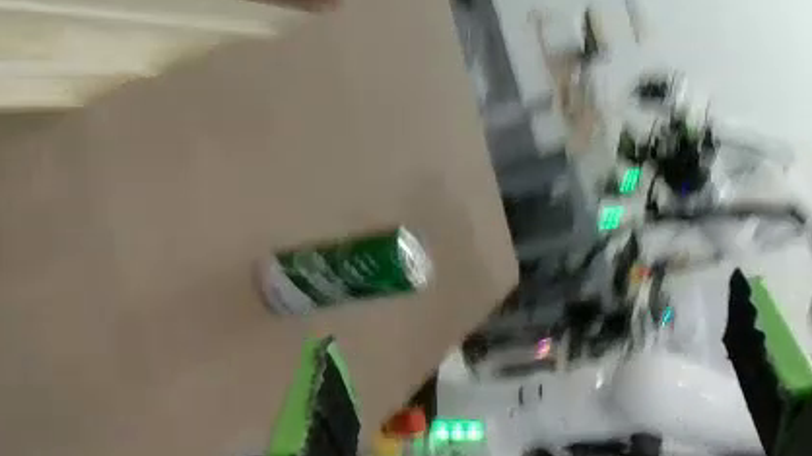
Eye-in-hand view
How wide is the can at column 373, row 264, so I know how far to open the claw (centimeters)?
approx. 4.4 centimeters

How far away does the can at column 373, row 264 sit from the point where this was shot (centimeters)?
approx. 50.5 centimeters

